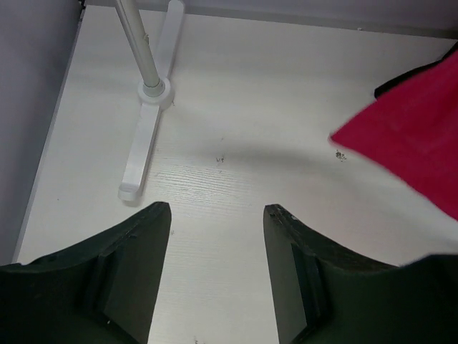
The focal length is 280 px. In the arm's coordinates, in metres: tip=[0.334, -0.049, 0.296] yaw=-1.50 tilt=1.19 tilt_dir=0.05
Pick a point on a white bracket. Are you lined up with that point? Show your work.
White bracket: pixel (153, 105)
Going straight down, the gripper lands at: (214, 245)
Gap right in the picture ≈ -0.104 m
Gap up in the picture ≈ 0.218 m
Picture right, in the arm's axes = (cos(yaw), sin(yaw)) = (cos(-1.50), sin(-1.50)) = (0.071, -0.997)
Picture up, in the arm's axes = (-sin(yaw), cos(yaw)) = (0.997, 0.071)
Move = gap right × picture right + gap up × picture up = -0.104 × (0.071, -0.997) + 0.218 × (0.997, 0.071) = (0.210, 0.119) m
New position = tip + move = (0.334, -0.049) + (0.210, 0.119) = (0.544, 0.070) m
Length of the move = √(0.210² + 0.119²) = 0.241 m
Lined up (within 0.02 m)? 0.241 ≥ 0.02, so no
